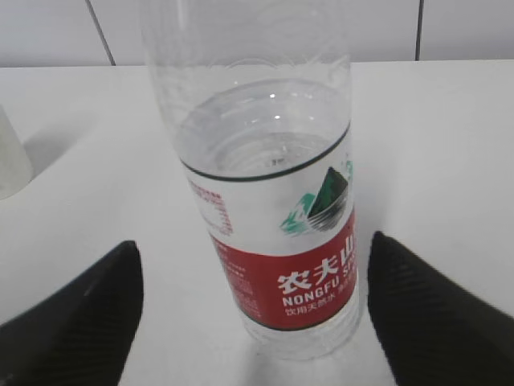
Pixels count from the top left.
(1) Q: fingertip offset to the bottle @ [284, 184] in gripper frame? A rough figure will do. Spell it out.
Solution: Right by one centimetre, then up by two centimetres, then forward by one centimetre
